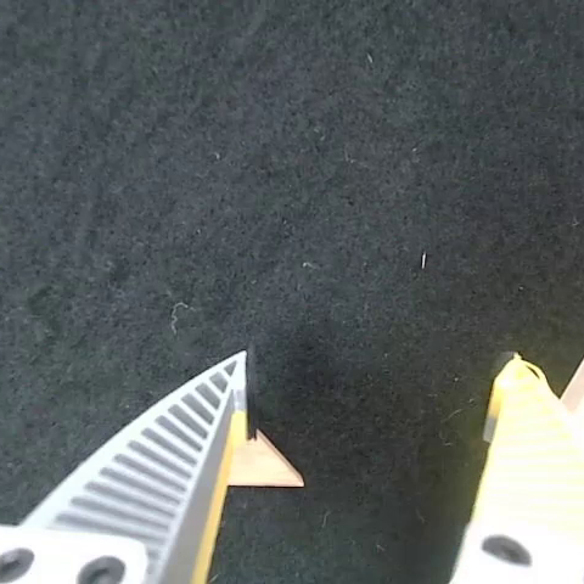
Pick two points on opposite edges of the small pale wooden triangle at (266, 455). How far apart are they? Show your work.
Physical size ≈ 1.3 cm
Edge pixels: (266, 437), (266, 486)
Apparent size = 486 − 437 = 49 px
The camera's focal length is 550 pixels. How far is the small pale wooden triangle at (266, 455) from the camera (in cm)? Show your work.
Depth = focal length × physical size ÷ apparent size = 550 × 1.3 ÷ 49 = 14.6 cm
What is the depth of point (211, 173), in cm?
14.3
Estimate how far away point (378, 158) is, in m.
0.148
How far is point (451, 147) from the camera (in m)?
0.150
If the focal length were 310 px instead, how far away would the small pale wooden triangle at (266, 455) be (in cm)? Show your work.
Depth = focal length × physical size ÷ apparent size = 310 × 1.3 ÷ 49 = 8.2 cm
